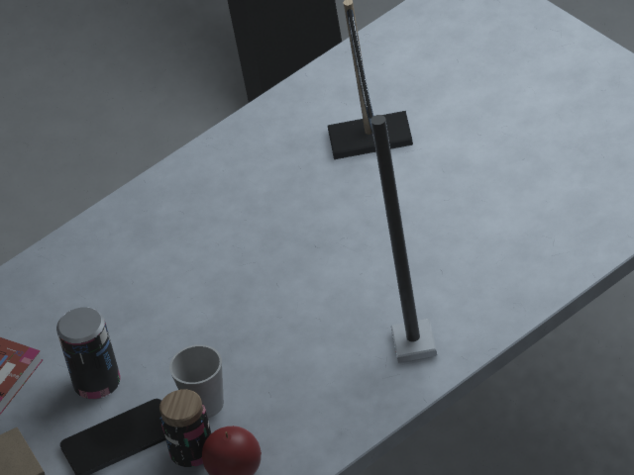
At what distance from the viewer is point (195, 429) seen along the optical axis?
347.2 centimetres

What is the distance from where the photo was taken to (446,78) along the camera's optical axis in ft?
13.137

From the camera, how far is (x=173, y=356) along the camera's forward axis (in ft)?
11.676

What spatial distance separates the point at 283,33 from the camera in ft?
16.210

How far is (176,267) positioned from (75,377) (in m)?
0.270

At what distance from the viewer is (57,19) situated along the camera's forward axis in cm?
543.5

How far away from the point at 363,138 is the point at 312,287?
29.3 centimetres

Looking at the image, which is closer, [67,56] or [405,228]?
[405,228]

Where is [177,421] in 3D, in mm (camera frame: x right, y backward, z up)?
(-181, -3456, -239)

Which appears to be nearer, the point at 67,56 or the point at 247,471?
the point at 247,471

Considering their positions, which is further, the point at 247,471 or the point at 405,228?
the point at 405,228

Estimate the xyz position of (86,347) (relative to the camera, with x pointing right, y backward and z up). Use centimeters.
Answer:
(-30.8, -355.8, -14.8)

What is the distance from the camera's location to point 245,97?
204.16 inches

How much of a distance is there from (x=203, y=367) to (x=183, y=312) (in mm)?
162

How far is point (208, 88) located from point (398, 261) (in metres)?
1.777

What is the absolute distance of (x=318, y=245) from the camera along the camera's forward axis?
3.788 metres

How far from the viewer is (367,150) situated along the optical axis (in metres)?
3.904
